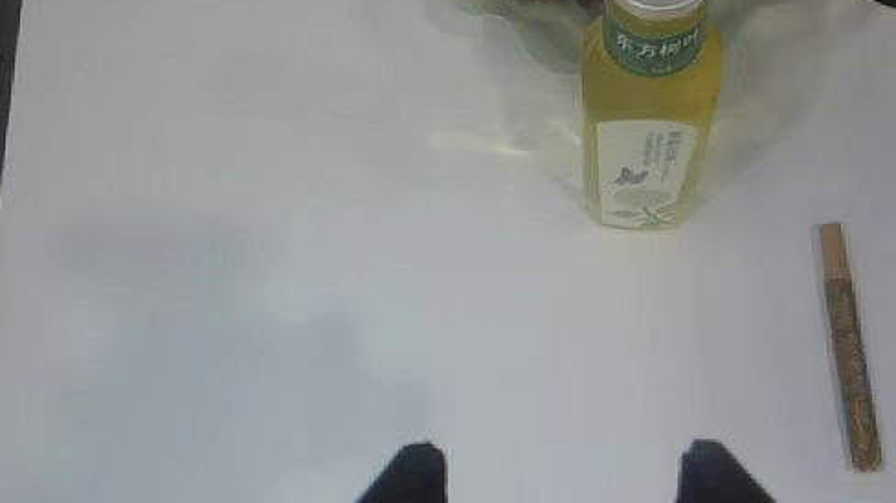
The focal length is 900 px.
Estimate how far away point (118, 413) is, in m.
0.479
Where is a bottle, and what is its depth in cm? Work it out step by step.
Position in the image: (650, 68)
Edges: (582, 62), (722, 62)
Span in pixels = 722 − 582 = 140 px
Physical span ≈ 5.8 cm
Distance from the camera = focal length × physical span ÷ span in pixels = 900 × 5.8 ÷ 140 = 37.3 cm
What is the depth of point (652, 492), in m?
0.449
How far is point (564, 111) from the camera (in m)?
0.525
